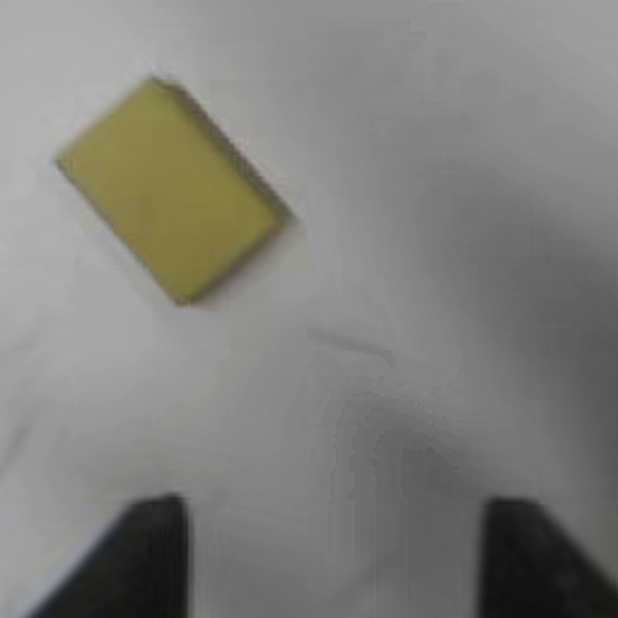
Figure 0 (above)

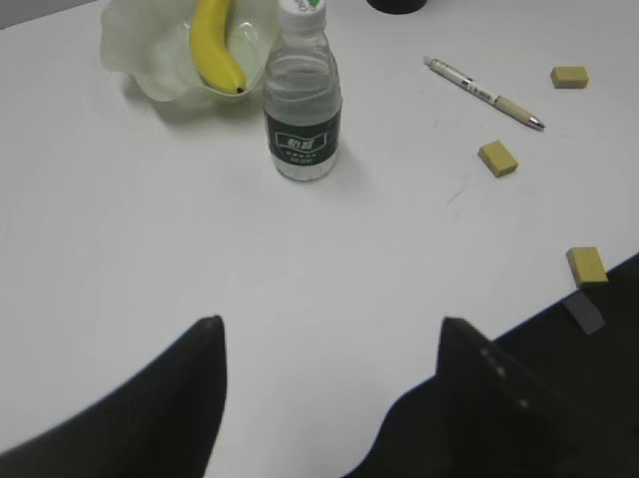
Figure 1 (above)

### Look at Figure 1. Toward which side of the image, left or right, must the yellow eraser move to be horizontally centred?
left

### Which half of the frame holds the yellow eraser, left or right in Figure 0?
left

